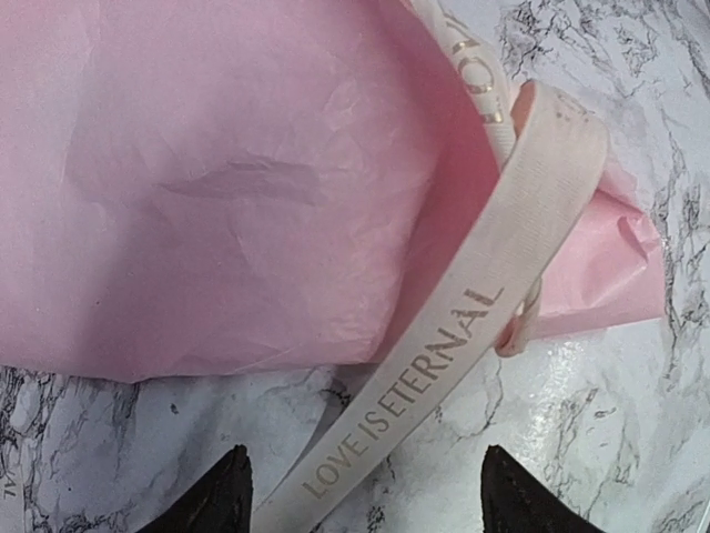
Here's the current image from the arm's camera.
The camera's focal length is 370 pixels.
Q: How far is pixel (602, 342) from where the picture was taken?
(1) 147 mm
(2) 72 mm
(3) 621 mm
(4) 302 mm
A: (1) 147 mm
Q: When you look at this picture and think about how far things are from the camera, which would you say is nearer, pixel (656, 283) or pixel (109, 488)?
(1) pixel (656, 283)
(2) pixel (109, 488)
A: (1) pixel (656, 283)
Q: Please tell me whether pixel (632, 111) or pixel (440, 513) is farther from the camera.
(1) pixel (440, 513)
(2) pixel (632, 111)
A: (2) pixel (632, 111)
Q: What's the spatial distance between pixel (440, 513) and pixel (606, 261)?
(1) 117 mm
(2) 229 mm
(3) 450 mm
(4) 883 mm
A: (1) 117 mm
